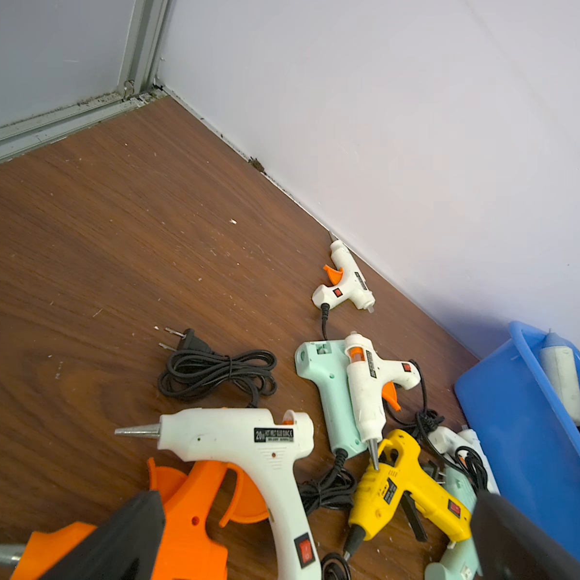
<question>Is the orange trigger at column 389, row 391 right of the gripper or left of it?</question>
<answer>right</answer>
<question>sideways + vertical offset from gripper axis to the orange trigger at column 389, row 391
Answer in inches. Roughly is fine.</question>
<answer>right 3 inches, down 5 inches</answer>
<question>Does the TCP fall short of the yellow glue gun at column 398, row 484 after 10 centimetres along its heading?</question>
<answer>yep</answer>
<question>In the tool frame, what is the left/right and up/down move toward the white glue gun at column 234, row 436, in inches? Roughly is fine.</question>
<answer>left 2 inches, down 3 inches</answer>
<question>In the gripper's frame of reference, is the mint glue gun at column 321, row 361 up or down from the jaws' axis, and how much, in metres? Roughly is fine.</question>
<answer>down 0.10 metres</answer>
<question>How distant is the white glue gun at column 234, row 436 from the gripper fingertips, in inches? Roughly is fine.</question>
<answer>5 inches</answer>
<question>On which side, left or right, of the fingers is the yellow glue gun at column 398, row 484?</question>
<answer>right</answer>
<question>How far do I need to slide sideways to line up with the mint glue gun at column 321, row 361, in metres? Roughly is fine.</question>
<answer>right 0.01 metres</answer>
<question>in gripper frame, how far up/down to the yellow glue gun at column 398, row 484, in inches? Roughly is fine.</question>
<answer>down 7 inches</answer>
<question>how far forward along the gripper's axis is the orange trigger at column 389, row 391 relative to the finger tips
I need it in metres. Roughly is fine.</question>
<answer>0.21 metres</answer>
